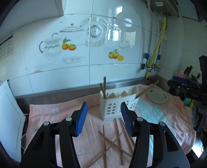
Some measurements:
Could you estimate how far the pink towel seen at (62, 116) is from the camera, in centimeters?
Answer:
I'd say 33.7 cm.
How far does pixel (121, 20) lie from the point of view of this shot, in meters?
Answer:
That's 0.312 m.
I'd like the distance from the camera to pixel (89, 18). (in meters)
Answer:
I'd say 0.263 m.
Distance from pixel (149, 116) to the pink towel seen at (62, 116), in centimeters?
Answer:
I'd say 47.7 cm.
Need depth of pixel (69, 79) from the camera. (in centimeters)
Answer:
About 36.5 cm from the camera.
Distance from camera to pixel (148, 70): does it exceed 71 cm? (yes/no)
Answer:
No.
